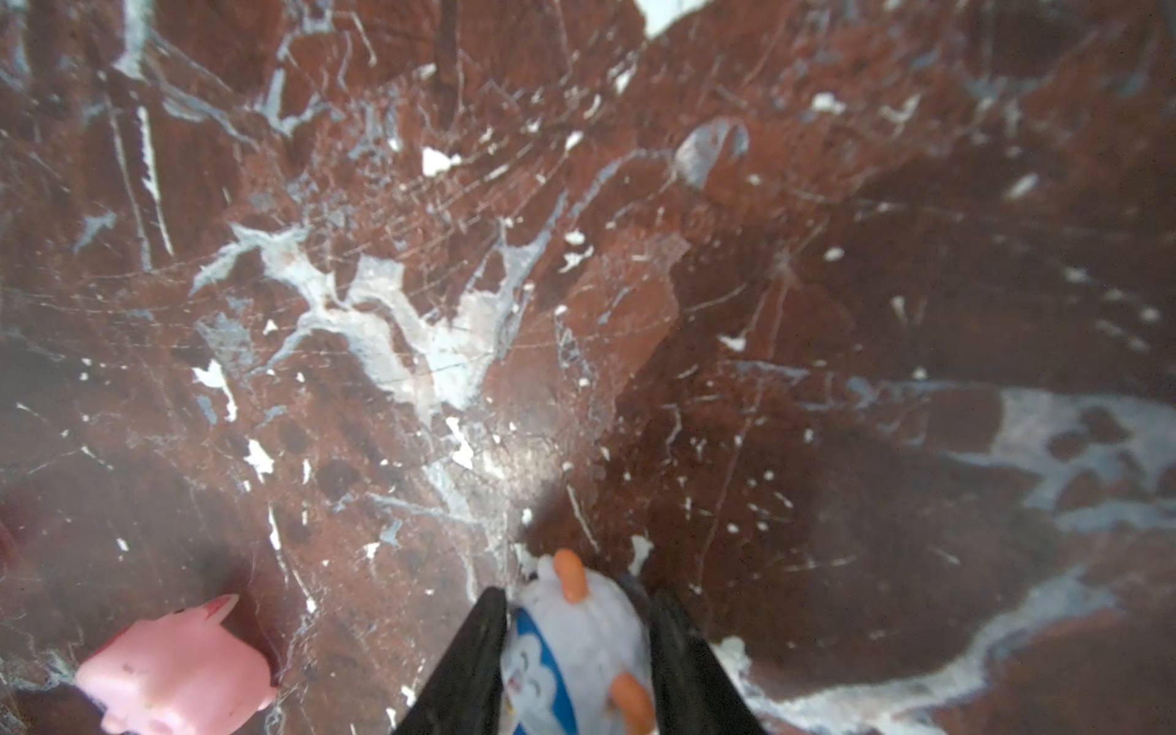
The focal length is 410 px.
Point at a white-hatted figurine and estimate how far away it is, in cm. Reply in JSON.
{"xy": [577, 641], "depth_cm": 7.4}
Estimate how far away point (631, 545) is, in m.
0.094
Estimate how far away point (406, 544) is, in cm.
11.2
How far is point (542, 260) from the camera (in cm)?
8.3
